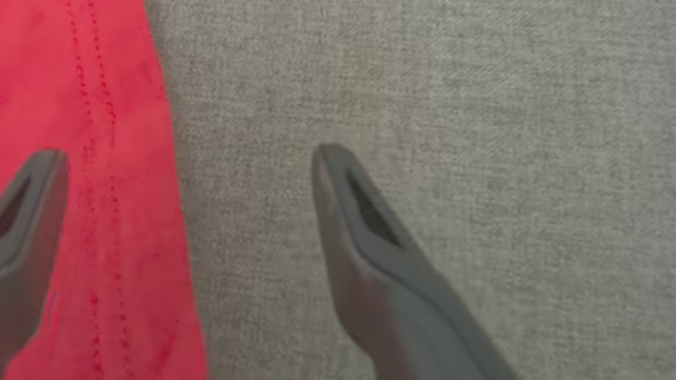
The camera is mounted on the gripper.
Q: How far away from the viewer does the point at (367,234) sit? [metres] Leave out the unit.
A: 0.091
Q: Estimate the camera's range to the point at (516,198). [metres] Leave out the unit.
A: 0.136
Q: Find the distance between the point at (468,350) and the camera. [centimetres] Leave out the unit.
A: 7.5
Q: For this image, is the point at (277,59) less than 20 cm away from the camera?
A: Yes
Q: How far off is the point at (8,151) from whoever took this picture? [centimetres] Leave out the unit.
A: 12.8
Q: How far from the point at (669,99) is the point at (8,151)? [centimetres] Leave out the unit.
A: 14.5
